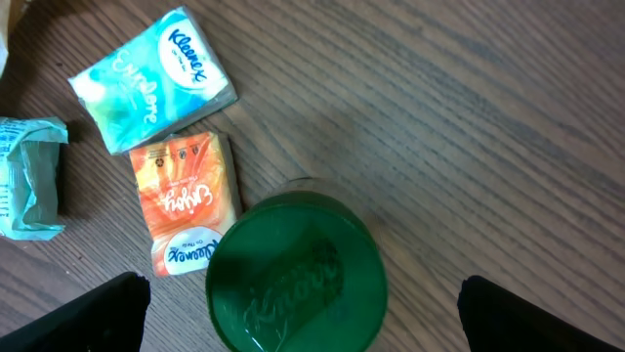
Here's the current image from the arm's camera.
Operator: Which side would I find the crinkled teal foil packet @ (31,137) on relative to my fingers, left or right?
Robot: left
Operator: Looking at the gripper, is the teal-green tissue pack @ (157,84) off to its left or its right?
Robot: left
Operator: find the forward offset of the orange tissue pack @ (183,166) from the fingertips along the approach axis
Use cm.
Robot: roughly 8.7 cm
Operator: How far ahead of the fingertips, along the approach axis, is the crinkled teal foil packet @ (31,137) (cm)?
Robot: roughly 8.9 cm
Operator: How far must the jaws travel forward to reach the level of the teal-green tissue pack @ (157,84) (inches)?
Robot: roughly 4.0 in
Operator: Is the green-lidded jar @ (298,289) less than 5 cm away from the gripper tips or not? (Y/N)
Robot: Y
